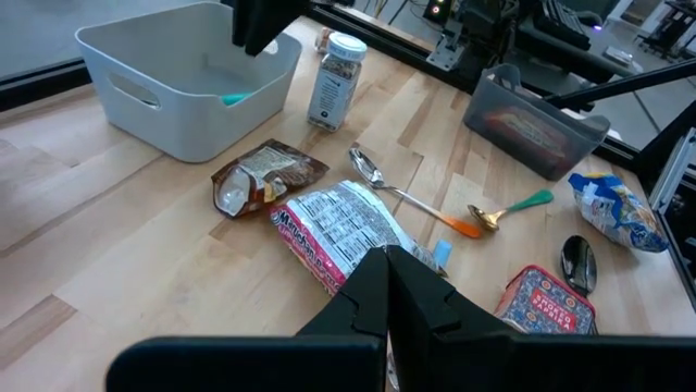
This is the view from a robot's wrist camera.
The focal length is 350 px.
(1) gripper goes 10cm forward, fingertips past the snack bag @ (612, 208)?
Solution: nope
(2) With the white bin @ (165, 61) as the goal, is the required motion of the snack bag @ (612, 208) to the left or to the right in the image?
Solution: left
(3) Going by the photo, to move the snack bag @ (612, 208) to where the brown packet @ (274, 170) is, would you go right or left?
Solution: left
